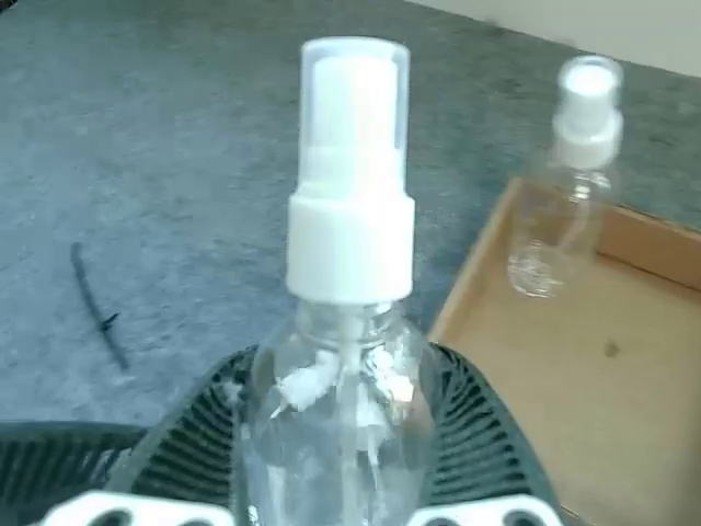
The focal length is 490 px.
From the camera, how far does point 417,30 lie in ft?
1.397

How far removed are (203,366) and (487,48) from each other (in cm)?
32.7

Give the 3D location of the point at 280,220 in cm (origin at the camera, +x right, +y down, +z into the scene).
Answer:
(-5.6, -2.9, 33.8)

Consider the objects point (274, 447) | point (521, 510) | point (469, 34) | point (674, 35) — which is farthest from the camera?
point (469, 34)

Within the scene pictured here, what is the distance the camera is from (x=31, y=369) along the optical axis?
299 millimetres

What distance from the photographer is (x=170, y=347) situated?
0.297 meters

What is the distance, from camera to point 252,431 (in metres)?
0.095

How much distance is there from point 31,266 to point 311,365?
1.081 ft

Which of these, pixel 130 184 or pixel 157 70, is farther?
pixel 157 70

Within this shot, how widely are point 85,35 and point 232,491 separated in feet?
1.743

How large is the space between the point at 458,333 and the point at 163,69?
1.143 feet

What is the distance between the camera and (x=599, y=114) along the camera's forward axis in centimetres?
17.6

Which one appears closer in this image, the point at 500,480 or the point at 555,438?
the point at 500,480

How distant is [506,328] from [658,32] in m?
0.253

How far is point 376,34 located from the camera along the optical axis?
427 mm

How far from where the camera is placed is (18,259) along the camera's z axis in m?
0.343

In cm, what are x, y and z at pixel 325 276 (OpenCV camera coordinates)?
(-0.6, 0.2, 8.3)

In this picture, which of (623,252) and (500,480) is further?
(623,252)

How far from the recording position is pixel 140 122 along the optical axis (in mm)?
403

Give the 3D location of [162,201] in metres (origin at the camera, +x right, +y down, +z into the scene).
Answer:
(-0.145, -0.045, 0.357)

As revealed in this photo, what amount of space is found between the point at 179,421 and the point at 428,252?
0.240m

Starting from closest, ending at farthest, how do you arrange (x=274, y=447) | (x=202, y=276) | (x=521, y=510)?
(x=521, y=510) → (x=274, y=447) → (x=202, y=276)

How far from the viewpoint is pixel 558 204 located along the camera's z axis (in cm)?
22.4
